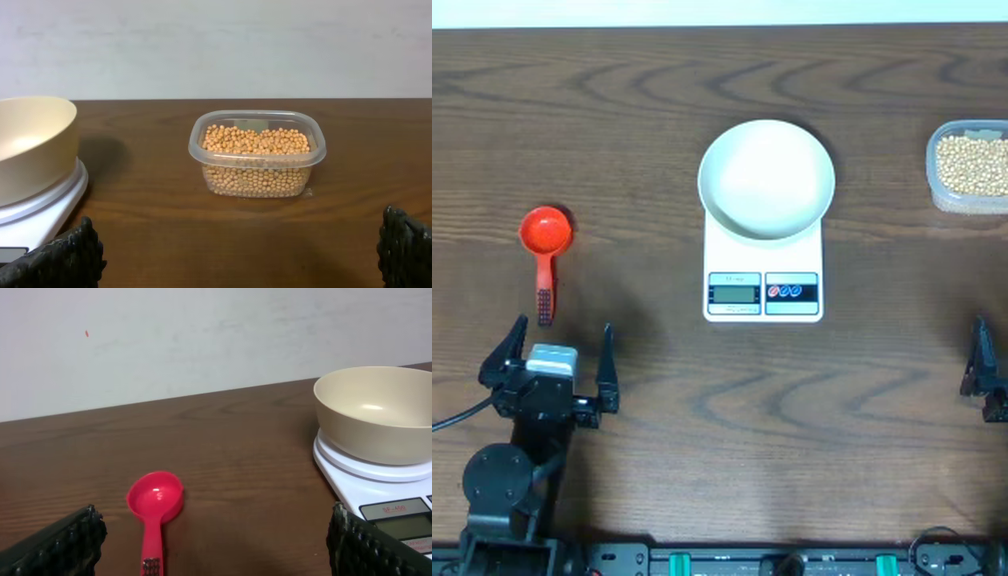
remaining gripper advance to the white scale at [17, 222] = 0.156 m
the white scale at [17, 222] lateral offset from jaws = 0.224 m to the left
